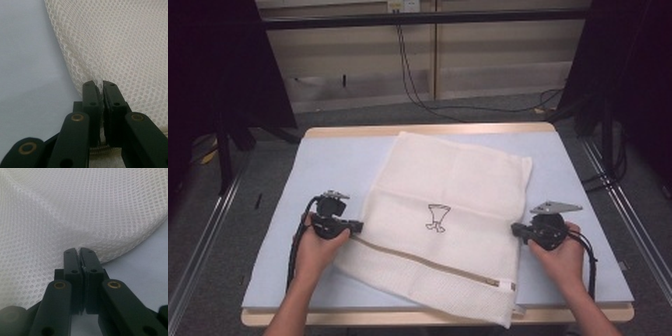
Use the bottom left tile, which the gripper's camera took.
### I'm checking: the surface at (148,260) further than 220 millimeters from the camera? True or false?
False.

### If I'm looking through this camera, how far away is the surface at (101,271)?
Approx. 77 millimeters.

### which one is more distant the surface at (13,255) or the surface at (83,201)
The surface at (83,201).

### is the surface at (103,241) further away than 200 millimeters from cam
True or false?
False.

